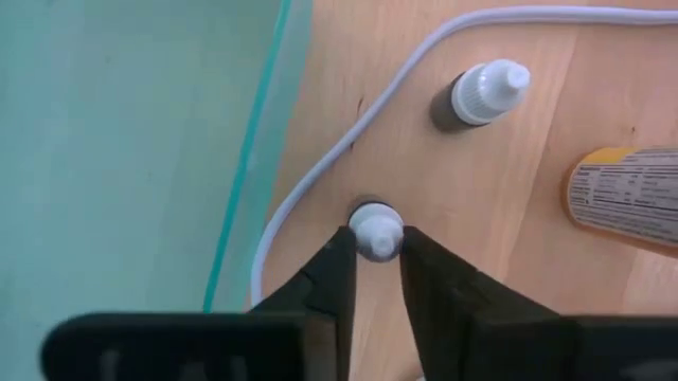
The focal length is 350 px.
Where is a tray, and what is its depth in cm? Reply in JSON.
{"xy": [127, 138], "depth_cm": 13.8}
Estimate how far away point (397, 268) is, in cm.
14.2
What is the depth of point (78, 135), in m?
0.138
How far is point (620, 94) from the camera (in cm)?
13.4
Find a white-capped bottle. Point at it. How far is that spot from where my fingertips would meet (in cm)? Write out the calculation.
Where the fingertips would meet: at (372, 249), depth ≈ 10.9 cm
White-capped bottle: at (374, 230), depth ≈ 10.0 cm
Ahead = object depth - fingertip depth = 10.0 - 10.9 = -0.9 cm
Right of the fingertips ≈ 0.0 cm
Down from the fingertips ≈ -0.7 cm
Straight-line distance = √(ahead² + right² + down²) = √((-0.9)² + 0.0² + (-0.7)²) = 1.1 cm
